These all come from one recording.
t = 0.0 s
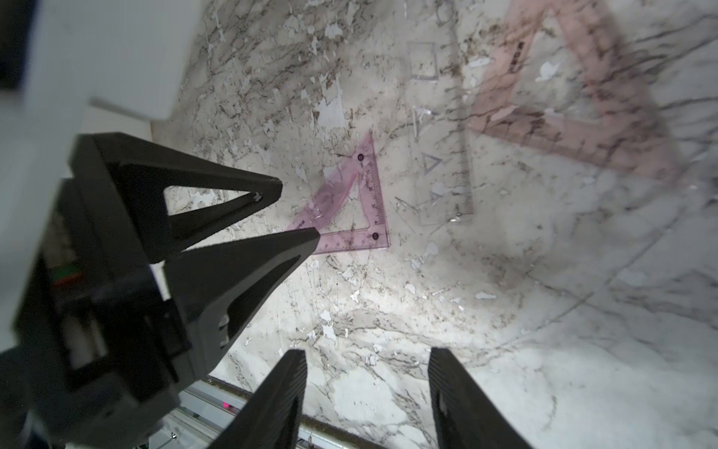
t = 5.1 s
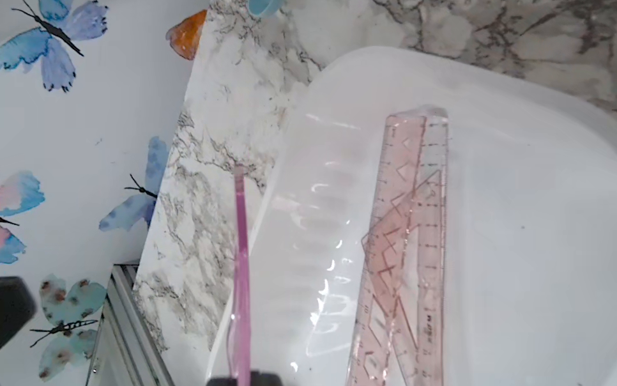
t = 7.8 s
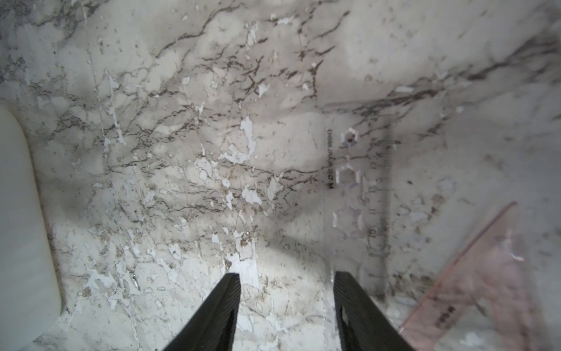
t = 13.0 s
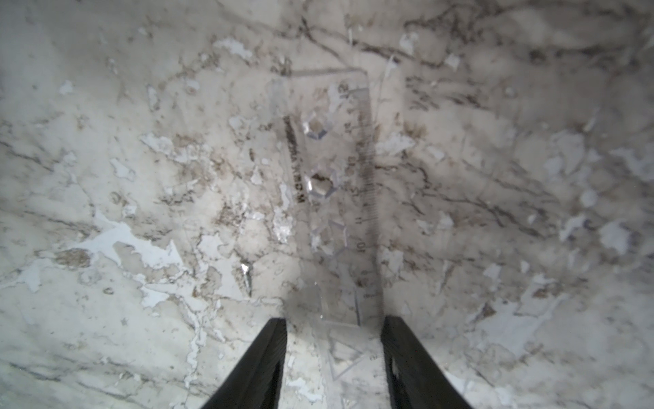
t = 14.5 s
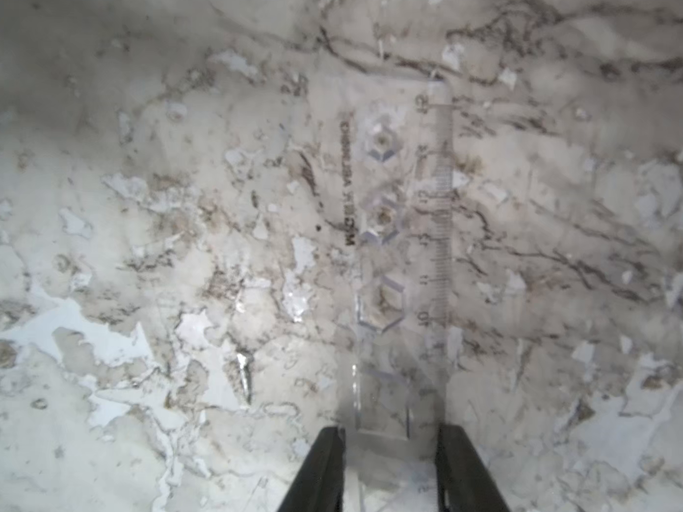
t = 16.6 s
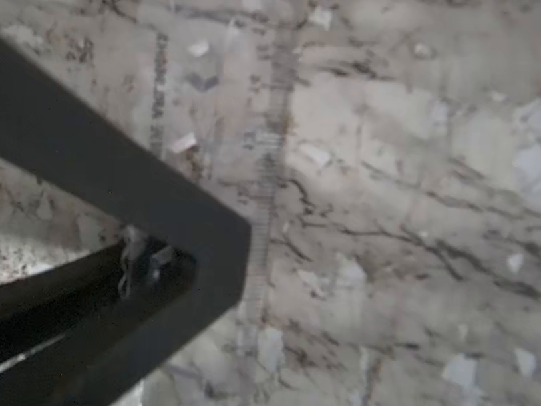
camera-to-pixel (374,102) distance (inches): 3.8
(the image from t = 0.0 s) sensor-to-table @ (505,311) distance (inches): 5.1
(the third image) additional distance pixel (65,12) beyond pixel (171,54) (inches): 0.9
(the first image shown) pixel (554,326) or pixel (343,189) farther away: pixel (343,189)
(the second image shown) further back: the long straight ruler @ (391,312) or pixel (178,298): pixel (178,298)
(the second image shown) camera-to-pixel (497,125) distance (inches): 8.7
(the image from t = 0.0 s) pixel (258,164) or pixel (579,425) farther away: pixel (258,164)
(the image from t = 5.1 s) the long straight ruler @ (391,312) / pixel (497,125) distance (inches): 4.2
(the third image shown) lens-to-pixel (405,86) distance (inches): 3.2
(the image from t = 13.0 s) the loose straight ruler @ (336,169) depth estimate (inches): 3.2
